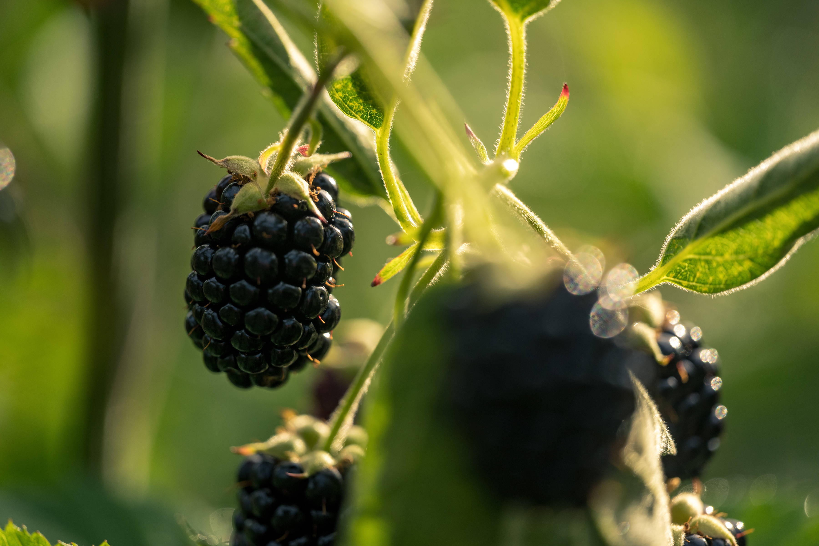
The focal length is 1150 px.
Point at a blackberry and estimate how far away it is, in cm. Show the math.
Pixel: (538, 392)
Edges: (476, 284), (579, 503)
Size in pixels = sqrt((579 - 476)^2 + (503 - 284)^2) = 242 px
True size ≈ 2.2 cm
Distance = focal length * true size / size in pixels = 1150 * 2.2 / 242 = 10.5 cm
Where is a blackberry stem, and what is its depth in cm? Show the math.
Pixel: (513, 85)
Edges: (509, 155), (517, 18)
Size in pixels = sqrt((517 - 509)^2 + (155 - 18)^2) = 137 px
True size ≈ 1.5 cm
Distance = focal length * true size / size in pixels = 1150 * 1.5 / 137 = 12.6 cm
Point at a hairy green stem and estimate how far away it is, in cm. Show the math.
Pixel: (301, 120)
Edges: (265, 193), (342, 51)
Size in pixels = sqrt((342 - 265)^2 + (193 - 51)^2) = 162 px
True size ≈ 1.7 cm
Distance = focal length * true size / size in pixels = 1150 * 1.7 / 162 = 12.1 cm
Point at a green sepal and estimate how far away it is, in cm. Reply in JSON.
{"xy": [237, 165], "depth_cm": 14.2}
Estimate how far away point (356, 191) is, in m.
0.155
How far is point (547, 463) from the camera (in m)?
0.104
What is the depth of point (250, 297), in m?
0.142
